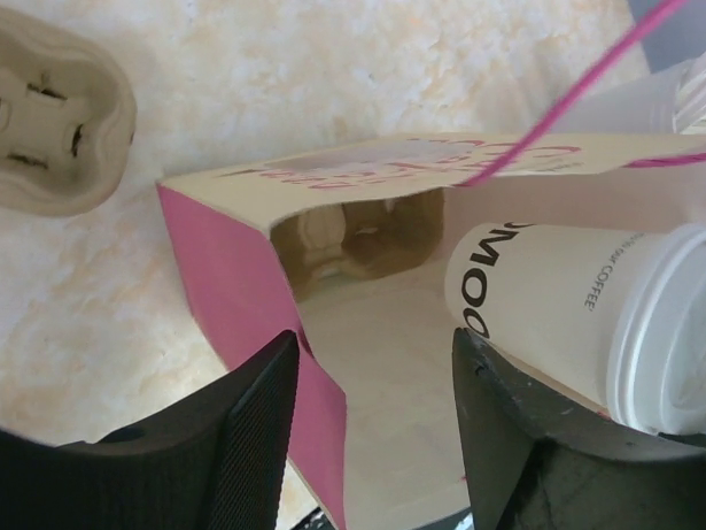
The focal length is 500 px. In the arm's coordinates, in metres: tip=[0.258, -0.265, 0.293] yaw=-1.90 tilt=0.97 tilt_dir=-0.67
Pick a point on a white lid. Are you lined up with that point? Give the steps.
White lid: at (690, 313)
Spot straight below the gripper: (221, 306)
Gap right in the picture ~ 0.112 m
Gap up in the picture ~ 0.007 m
Picture right, in the arm's axes = (cos(yaw), sin(yaw)) = (cos(-1.90), sin(-1.90)) = (-0.323, -0.946)
Picture up, in the arm's axes = (-sin(yaw), cos(yaw)) = (0.946, -0.323)
Move = gap right * picture right + gap up * picture up = 0.112 * (-0.323, -0.946) + 0.007 * (0.946, -0.323) = (-0.030, -0.108) m
Goal = tip + move = (0.258, -0.265) + (-0.030, -0.108) = (0.228, -0.373) m
Distance to move = sqrt((-0.030)**2 + (-0.108)**2) = 0.112 m
Lined up (within 0.02 m)? 0.112 >= 0.02, so no
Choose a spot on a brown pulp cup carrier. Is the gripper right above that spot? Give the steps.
Brown pulp cup carrier: at (10, 108)
Spot straight below the gripper: (221, 306)
Gap right in the picture ~ -0.136 m
Gap up in the picture ~ 0.126 m
Picture right, in the arm's axes = (cos(yaw), sin(yaw)) = (cos(-1.90), sin(-1.90)) = (-0.323, -0.946)
Picture up, in the arm's axes = (-sin(yaw), cos(yaw)) = (0.946, -0.323)
Move = gap right * picture right + gap up * picture up = -0.136 * (-0.323, -0.946) + 0.126 * (0.946, -0.323) = (0.163, 0.088) m
Goal = tip + move = (0.258, -0.265) + (0.163, 0.088) = (0.421, -0.177) m
Distance to move = sqrt(0.163**2 + 0.088**2) = 0.185 m
Lined up (within 0.02 m)? 0.185 >= 0.02, so no
